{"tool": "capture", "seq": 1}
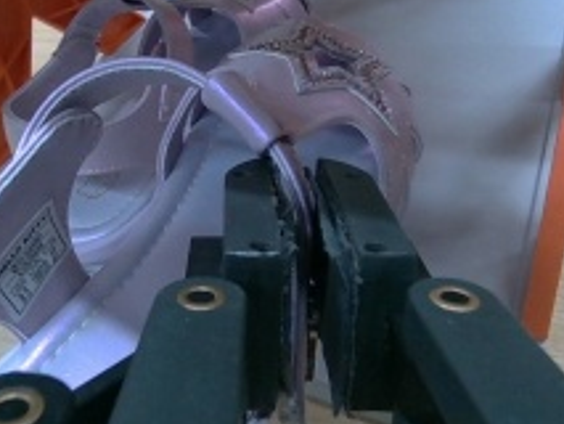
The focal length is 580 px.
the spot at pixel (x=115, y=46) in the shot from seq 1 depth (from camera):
315mm
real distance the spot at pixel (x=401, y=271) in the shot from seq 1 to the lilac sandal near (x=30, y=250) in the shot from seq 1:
99mm
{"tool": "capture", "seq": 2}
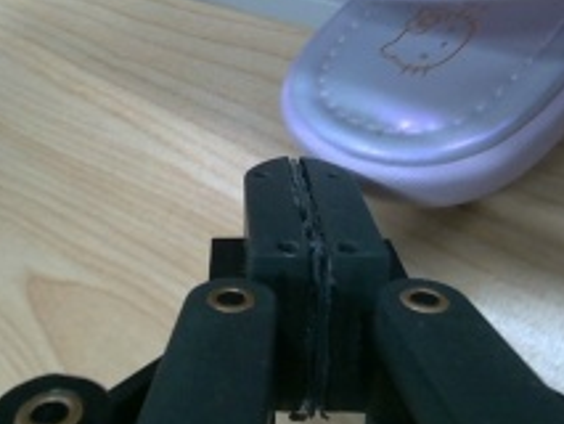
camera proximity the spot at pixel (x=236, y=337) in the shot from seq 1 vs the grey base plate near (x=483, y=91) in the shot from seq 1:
The spot at pixel (x=236, y=337) in the shot from seq 1
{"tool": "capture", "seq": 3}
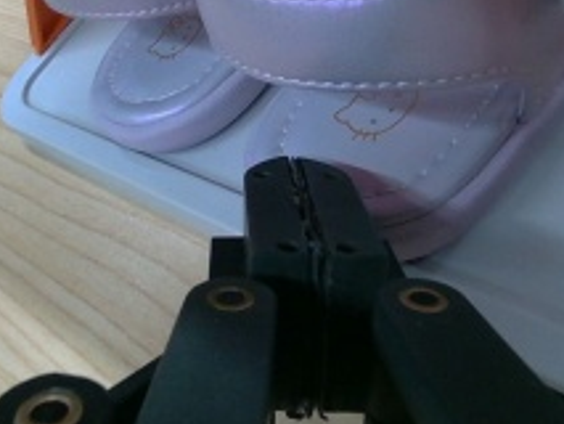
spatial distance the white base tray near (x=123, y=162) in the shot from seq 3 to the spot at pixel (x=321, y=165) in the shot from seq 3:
75mm
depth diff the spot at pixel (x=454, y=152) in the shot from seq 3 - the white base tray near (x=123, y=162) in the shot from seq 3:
-40mm
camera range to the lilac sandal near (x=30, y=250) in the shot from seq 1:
139mm
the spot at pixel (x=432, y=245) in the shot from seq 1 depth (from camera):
196mm
